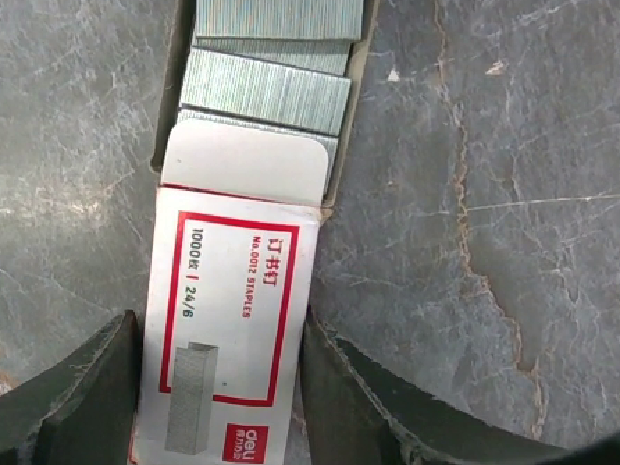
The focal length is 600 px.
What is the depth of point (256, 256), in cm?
13.1
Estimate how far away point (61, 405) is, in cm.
8.7
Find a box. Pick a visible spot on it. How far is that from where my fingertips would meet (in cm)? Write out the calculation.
Where the fingertips would meet: pixel (217, 324), depth ≈ 15.0 cm
Box: pixel (237, 227), depth ≈ 13.0 cm
Ahead = object depth - fingertip depth = 13.0 - 15.0 = -2.0 cm
Right of the fingertips ≈ 0.4 cm
Down from the fingertips ≈ -2.3 cm
Distance = √(ahead² + right² + down²) = √((-2.0)² + 0.4² + (-2.3)²) = 3.1 cm
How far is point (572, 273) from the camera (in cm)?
15.1
